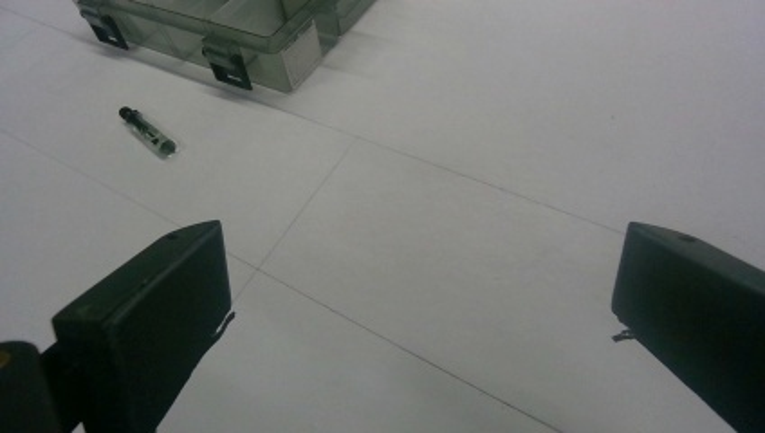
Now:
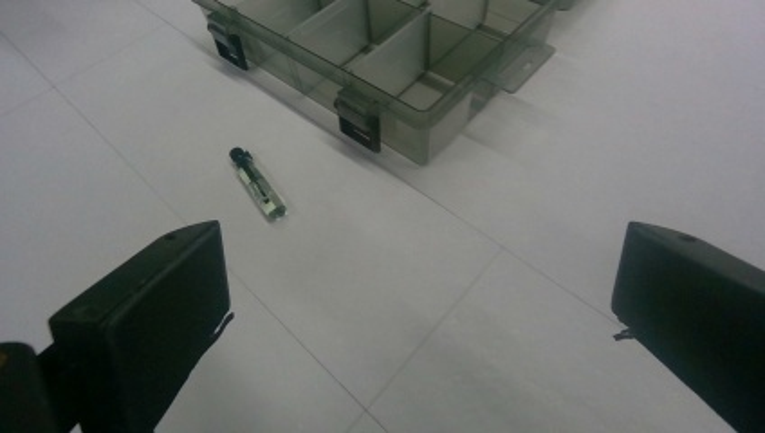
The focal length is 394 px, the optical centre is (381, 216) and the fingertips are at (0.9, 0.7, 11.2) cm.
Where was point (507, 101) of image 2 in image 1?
[356, 38]
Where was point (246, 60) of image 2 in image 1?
[126, 41]
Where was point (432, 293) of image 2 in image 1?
[304, 179]
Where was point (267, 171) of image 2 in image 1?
[157, 122]
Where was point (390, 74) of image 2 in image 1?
[250, 25]
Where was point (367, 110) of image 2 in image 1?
[228, 50]
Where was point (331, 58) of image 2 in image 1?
[192, 13]
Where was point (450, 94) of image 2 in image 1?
[291, 23]
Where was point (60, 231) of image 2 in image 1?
out of view
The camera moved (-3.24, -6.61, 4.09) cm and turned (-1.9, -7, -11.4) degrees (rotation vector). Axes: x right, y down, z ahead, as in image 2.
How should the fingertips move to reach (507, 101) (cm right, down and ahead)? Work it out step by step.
In image 1: (356, 38)
Lens distortion: small
Without the rotation = (356, 38) rotated by (1.9, 7, 11.4) degrees = (442, 24)
Parallax in y = 24 − 101 = -77 px
Pixels from centre = 24 − 216 = -192 px
Depth = (focal length × move down − pixels from centre × move ahead) / parallax = (394 × (-6.61) − (-192) × 4.09) / (-77) = (-2604.34 − (-785.28)) / (-77) = -1819.06 / (-77) = 23.6 cm
Right of the camera = (x − centre x) × depth / focal length = (507 − 381) × 23.6 / 394 = 7.5 cm
Down from the camera = (y − centre y) × depth / focal length = (101 − 216) × 23.6 / 394 = -6.9 cm
From the fingertips = (right, down, depth) − fingertips = (7.5, -6.9, 23.6) − (0.9, 0.7, 11.2) = (6.6, -7.6, 12.4) cm
Between the fingers? no
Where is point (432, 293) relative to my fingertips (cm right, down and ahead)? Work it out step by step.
In image 1: (304, 179)
Lens distortion: small
Without the rotation = (304, 179) rotated by (1.9, 7, 11.4) degrees = (362, 157)
Parallax in y = 157 − 293 = -136 px
Pixels from centre = 157 − 216 = -59 px
Depth = (focal length × move down − pixels from centre × move ahead) / parallax = (394 × (-6.61) − (-59) × 4.09) / (-136) = (-2604.34 − (-241.31)) / (-136) = -2363.03 / (-136) = 17.4 cm
Right of the camera = (x − centre x) × depth / focal length = (432 − 381) × 17.4 / 394 = 2.3 cm
Down from the camera = (y − centre y) × depth / focal length = (293 − 216) × 17.4 / 394 = 3.4 cm
From the fingertips = (right, down, depth) − fingertips = (2.3, 3.4, 17.4) − (0.9, 0.7, 11.2) = (1.4, 2.7, 6.2) cm
Between the fingers? no
